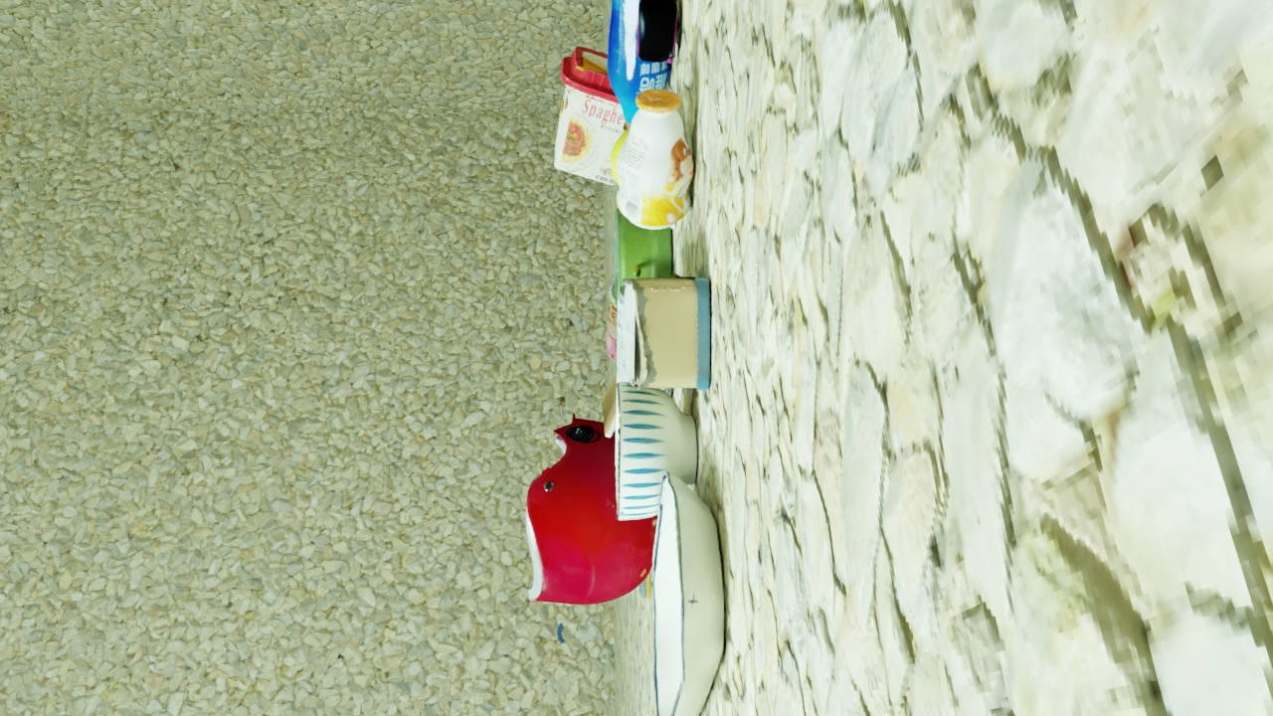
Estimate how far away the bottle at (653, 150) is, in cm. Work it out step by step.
Edges: (664, 90), (645, 229)
Real span ≈ 11.4 cm
Span in pixels = √((664 - 645)² + (229 - 90)²) = 140 px
Focal length ≈ 910 px
Distance from the camera = focal length × real span / span in pixels = 910 × 11.4 / 140 = 74.1 cm
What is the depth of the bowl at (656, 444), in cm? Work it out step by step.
Edges: (649, 388), (649, 518)
Real span ≈ 10.9 cm
Span in pixels = 518 - 388 = 130 px
Distance from the camera = focal length × real span / span in pixels = 910 × 10.9 / 130 = 76.3 cm
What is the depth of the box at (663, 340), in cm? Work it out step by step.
Edges: (663, 278), (663, 389)
Real span ≈ 9.0 cm
Span in pixels = 389 - 278 = 111 px
Distance from the camera = focal length × real span / span in pixels = 910 × 9.0 / 111 = 73.8 cm
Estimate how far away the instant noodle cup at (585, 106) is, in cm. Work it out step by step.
Edges: (596, 50), (586, 178)
Real span ≈ 14.9 cm
Span in pixels = √((596 - 586)² + (178 - 50)²) = 128 px
Distance from the camera = focal length × real span / span in pixels = 910 × 14.9 / 128 = 105.9 cm
